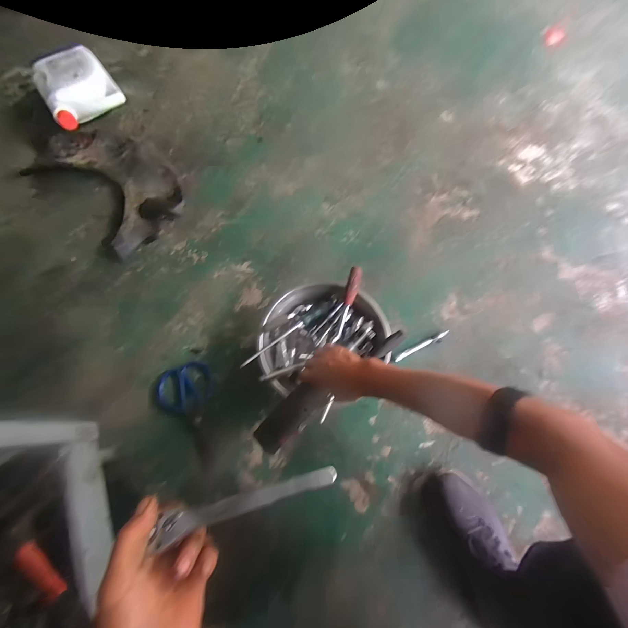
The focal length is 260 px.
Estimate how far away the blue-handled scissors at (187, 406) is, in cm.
56.5
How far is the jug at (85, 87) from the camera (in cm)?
88.4
